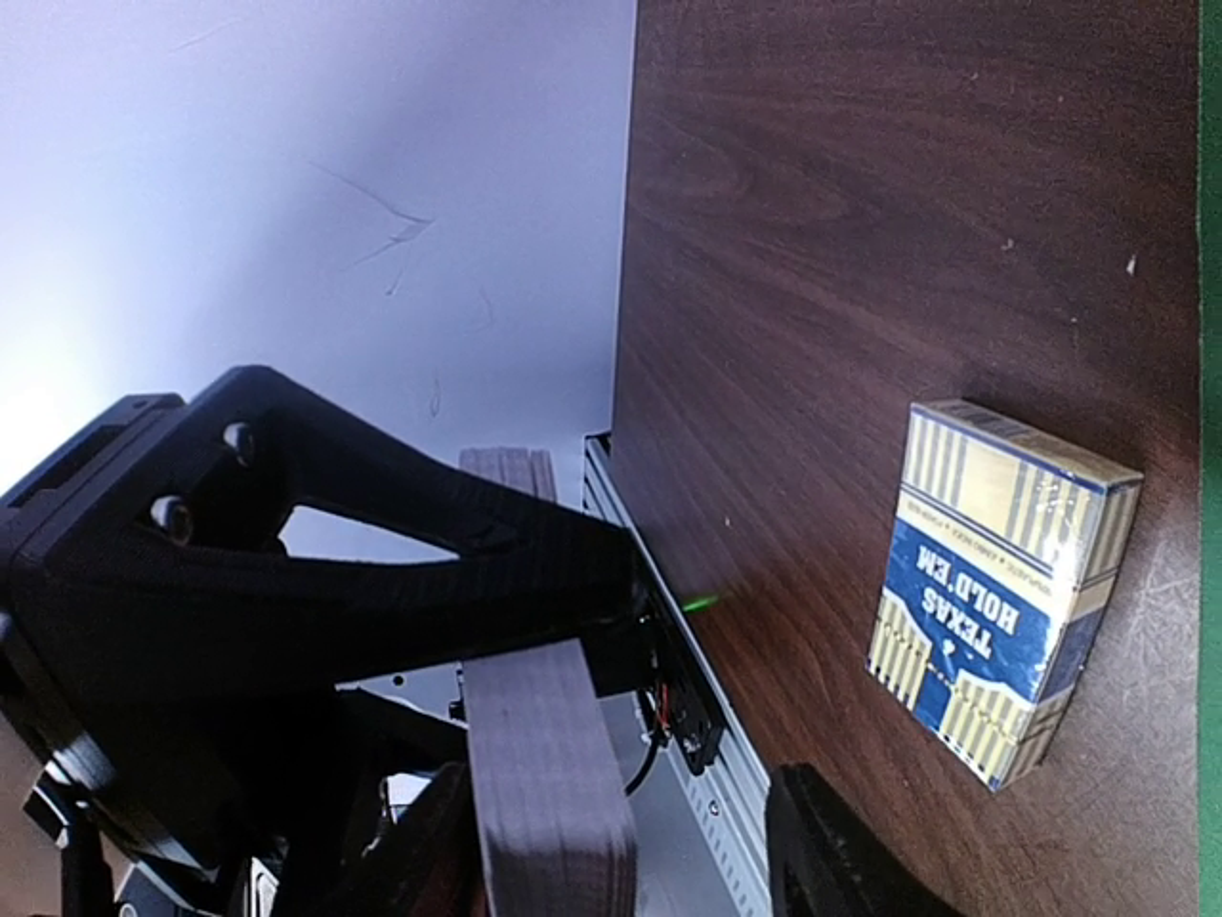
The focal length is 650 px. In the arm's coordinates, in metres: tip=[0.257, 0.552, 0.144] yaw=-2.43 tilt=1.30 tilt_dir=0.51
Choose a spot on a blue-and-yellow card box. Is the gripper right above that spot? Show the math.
Blue-and-yellow card box: pixel (1012, 516)
Where the gripper would land: (631, 800)
Offset right in the image ≈ -0.023 m, after correcting for the viewing angle (in raw pixels, the point is right of the landing spot)
Offset up in the image ≈ 0.027 m
Image right, in the arm's axes = (cos(yaw), sin(yaw)) = (cos(-2.43), sin(-2.43)) = (-0.757, -0.653)
Image up, in the arm's axes = (-sin(yaw), cos(yaw)) = (0.653, -0.757)
Move = offset right × image right + offset up × image up = -0.023 × (-0.757, -0.653) + 0.027 × (0.653, -0.757) = (0.035, -0.005) m
New position = tip + move = (0.257, 0.552) + (0.035, -0.005) = (0.292, 0.547) m
Length of the move = √(0.035² + (-0.005)²) = 0.035 m
Lined up (within 0.02 m)? 0.035 ≥ 0.02, so no
